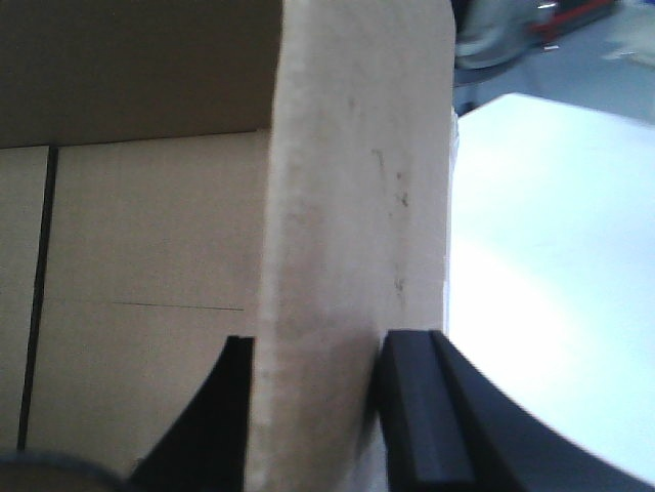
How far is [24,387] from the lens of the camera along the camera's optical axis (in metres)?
0.407

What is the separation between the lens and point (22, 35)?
234mm

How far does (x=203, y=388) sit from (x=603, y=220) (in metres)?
0.724

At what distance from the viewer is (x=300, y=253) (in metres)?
0.078

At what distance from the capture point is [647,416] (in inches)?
20.45

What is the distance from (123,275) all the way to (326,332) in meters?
0.348

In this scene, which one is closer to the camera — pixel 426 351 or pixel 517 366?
pixel 426 351

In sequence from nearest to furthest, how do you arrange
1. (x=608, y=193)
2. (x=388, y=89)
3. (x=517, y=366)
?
(x=388, y=89) → (x=517, y=366) → (x=608, y=193)

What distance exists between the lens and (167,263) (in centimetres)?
38.3

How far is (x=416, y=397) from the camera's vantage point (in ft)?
0.278

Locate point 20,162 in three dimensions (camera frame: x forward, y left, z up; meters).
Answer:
(0.436, 0.261, 0.058)

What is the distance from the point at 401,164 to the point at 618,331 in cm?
55.9

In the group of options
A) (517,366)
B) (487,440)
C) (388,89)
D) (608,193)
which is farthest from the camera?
(608,193)

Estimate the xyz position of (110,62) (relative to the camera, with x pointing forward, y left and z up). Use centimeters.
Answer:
(26.9, 11.4, 8.8)

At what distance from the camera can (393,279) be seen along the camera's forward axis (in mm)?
136

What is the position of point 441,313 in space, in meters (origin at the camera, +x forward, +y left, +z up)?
(0.259, -0.058, -0.043)

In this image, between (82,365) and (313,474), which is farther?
(82,365)

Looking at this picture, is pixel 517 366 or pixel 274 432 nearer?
pixel 274 432

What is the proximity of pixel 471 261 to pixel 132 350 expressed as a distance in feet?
1.563

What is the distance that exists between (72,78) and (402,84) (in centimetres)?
22.2

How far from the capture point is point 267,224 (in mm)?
76

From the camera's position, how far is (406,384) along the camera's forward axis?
0.087m
